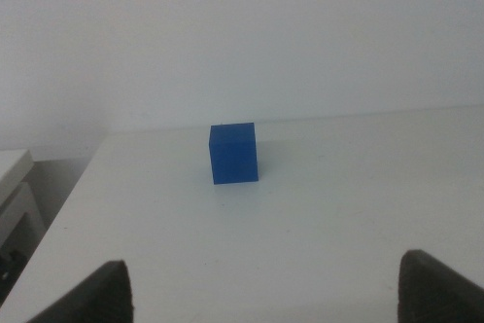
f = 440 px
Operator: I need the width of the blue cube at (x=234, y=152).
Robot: 4.9 centimeters
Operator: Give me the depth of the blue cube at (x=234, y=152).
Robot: 47.2 centimeters
